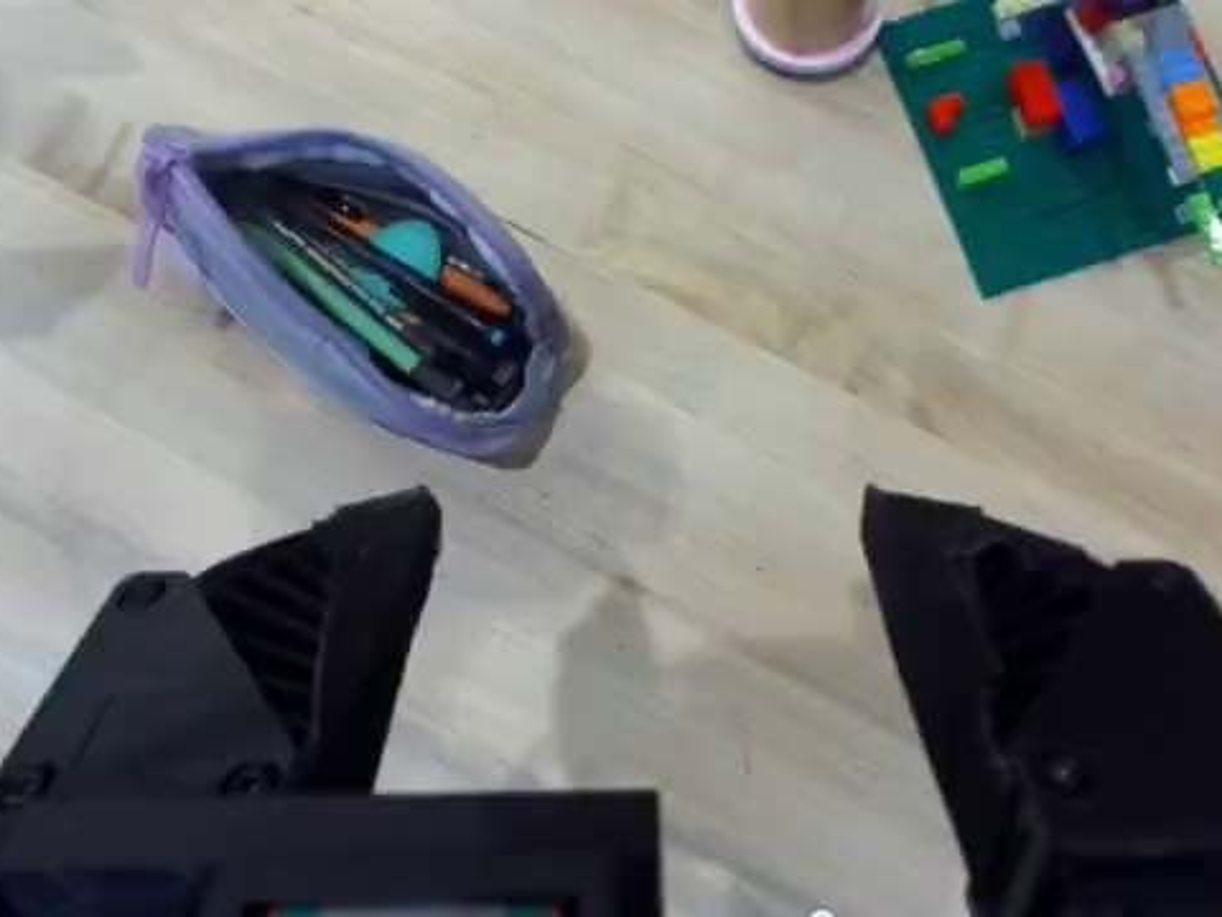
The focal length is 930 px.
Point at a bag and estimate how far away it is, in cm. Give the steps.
Location: (332, 156)
Opposite edges: (146, 140), (556, 386)
Apparent span = sqrt((556 - 146)^2 + (386 - 140)^2) = 478 px
Real span: about 20.2 cm
Depth = focal length * real span / apparent span = 930 * 20.2 / 478 = 39.3 cm
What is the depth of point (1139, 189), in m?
0.47
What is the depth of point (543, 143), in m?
0.49
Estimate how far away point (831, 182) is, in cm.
48.1
